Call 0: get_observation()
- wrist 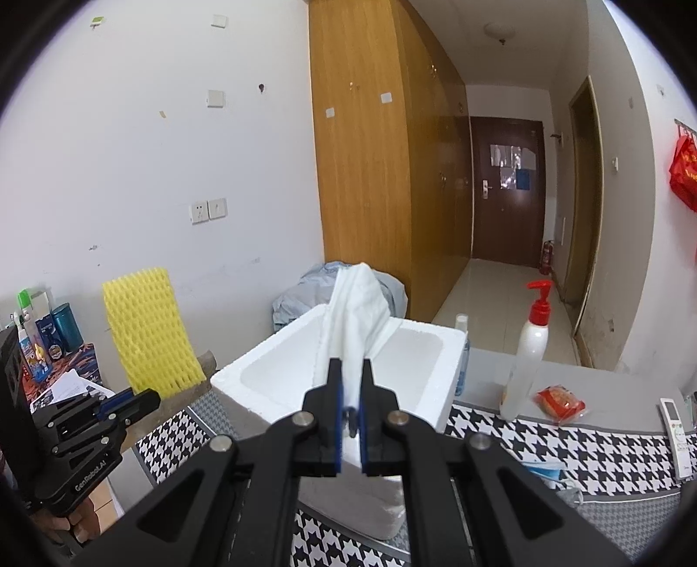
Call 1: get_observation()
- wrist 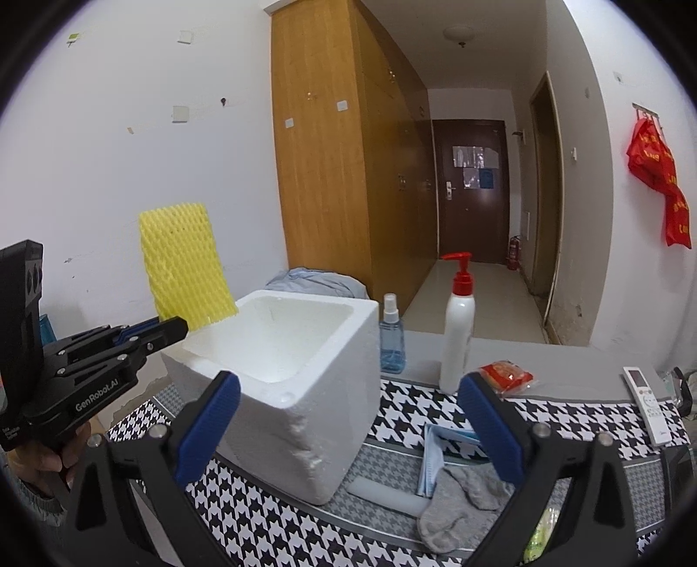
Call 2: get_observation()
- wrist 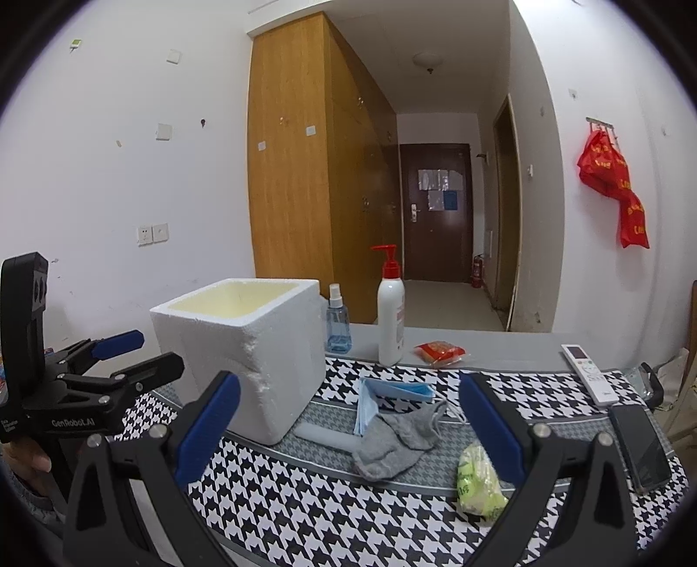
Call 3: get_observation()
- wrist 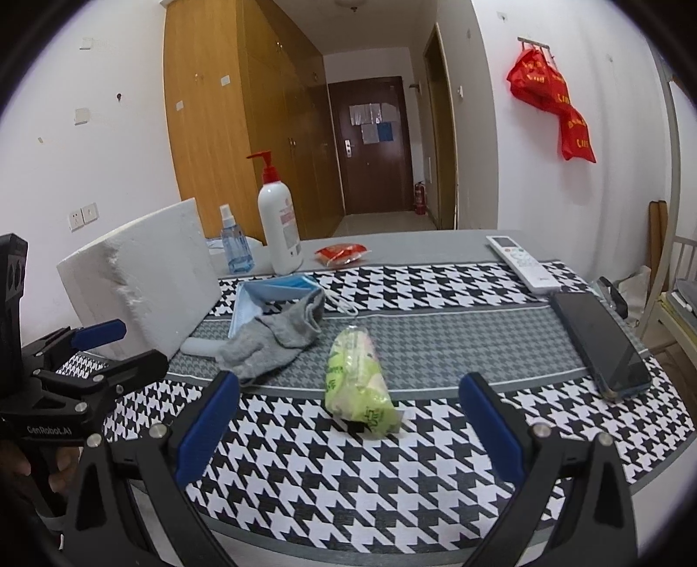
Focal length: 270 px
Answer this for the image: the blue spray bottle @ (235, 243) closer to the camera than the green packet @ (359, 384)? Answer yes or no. No.
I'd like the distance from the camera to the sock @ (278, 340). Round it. It's 10 in away.
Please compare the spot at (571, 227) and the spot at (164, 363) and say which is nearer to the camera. The spot at (164, 363) is closer to the camera.
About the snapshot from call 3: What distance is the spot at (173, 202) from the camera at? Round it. That's 53 in.
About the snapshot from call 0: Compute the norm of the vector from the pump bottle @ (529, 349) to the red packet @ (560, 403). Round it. Looks like 5 in.
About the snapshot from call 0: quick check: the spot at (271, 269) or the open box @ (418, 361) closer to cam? It's the open box @ (418, 361).
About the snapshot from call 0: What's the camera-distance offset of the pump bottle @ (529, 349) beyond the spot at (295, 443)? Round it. The pump bottle @ (529, 349) sits 8 in further back.
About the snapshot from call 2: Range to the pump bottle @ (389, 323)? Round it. The camera is 16 in from the pump bottle @ (389, 323).
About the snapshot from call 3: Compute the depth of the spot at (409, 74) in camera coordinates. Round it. Somewhere near 104 in.
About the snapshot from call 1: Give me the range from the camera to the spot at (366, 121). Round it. Roughly 48 in from the viewpoint.
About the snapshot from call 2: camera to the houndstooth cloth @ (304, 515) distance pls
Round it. About 7 in.
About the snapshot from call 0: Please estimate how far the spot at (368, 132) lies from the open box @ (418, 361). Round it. The distance is about 53 in.
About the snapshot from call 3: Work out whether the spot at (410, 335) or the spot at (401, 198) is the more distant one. The spot at (401, 198) is the more distant one.
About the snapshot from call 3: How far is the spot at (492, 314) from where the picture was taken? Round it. About 10 in from the camera.
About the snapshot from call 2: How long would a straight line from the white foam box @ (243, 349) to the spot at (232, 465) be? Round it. Roughly 6 in in a straight line.
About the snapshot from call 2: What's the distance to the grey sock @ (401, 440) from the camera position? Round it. It's 11 in away.
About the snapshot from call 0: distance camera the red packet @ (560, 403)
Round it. 11 in.
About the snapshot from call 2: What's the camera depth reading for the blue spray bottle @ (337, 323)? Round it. Close to 19 in.
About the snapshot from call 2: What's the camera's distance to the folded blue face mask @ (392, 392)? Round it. 13 in.
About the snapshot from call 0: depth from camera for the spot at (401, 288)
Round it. 56 in or so.
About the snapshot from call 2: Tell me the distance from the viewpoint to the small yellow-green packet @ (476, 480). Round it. Around 7 in.
